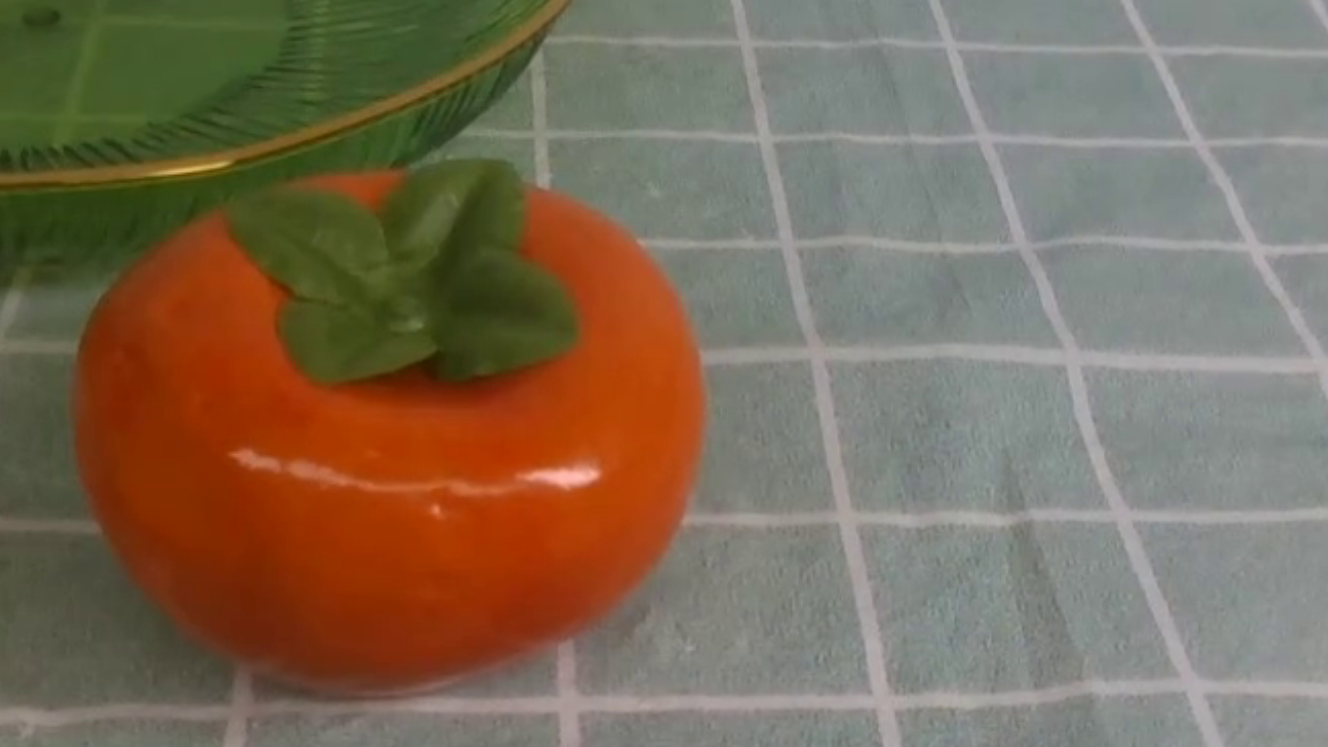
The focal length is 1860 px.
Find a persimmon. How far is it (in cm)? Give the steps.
Location: (395, 397)
Edge pixels: (98, 523), (688, 326)
Span in the image = sqrt((688 - 98)^2 + (523 - 326)^2) = 622 px
True span: about 8.6 cm
Distance = focal length * true span / span in the image = 1860 * 8.6 / 622 = 25.7 cm
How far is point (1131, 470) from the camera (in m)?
0.33
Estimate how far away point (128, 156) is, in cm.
37.1
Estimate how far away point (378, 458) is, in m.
0.24
